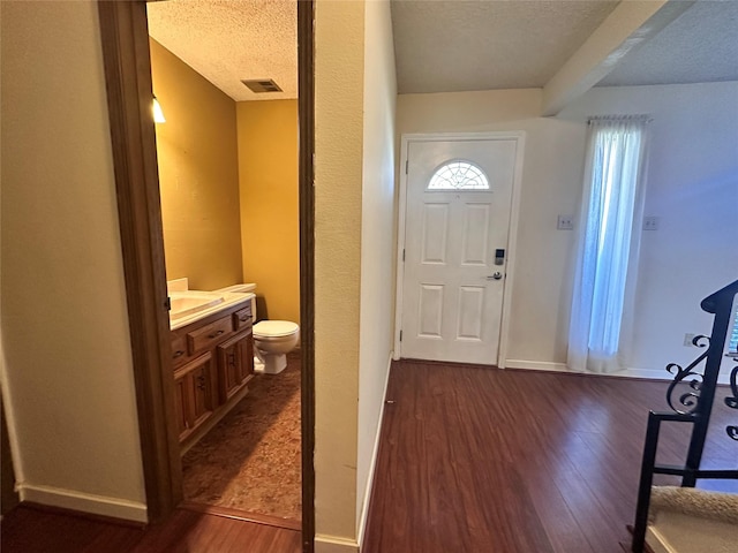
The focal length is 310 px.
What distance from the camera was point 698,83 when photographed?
244cm

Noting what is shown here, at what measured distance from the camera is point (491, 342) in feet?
9.57

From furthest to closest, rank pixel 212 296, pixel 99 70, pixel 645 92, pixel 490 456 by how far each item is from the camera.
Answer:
pixel 645 92 > pixel 212 296 > pixel 490 456 > pixel 99 70

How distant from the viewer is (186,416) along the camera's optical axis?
1.64m

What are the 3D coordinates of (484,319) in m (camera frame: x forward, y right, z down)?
(2.89, 1.09, 0.41)

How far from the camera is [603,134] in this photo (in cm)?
250

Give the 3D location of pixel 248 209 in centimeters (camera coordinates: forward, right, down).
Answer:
(311, -122, -68)

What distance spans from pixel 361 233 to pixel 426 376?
2.09m

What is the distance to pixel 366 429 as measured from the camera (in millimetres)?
1310

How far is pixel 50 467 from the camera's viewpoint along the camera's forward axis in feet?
4.33

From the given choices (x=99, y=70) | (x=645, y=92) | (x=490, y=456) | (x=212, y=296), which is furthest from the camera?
(x=645, y=92)

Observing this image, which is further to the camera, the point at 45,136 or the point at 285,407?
the point at 285,407

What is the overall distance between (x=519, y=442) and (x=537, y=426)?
26 centimetres

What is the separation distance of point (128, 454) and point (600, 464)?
7.67 feet

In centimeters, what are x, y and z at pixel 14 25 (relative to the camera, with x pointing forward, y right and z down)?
(106, -123, -87)

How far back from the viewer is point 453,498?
4.77ft

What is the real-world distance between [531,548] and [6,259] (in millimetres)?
2348

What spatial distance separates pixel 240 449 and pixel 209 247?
5.41 ft

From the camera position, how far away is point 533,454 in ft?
5.80

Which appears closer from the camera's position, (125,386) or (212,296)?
(125,386)

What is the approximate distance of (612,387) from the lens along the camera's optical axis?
2.60 m

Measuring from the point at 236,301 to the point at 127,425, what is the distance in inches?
36.7

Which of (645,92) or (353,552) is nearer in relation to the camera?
(353,552)
